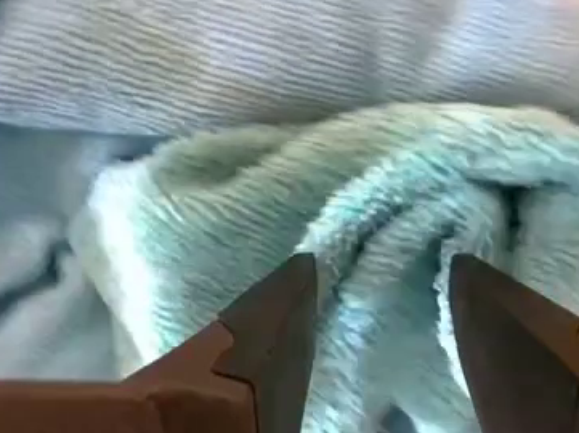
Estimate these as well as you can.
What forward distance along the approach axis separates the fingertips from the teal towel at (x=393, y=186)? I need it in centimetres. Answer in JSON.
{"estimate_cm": 1.0}
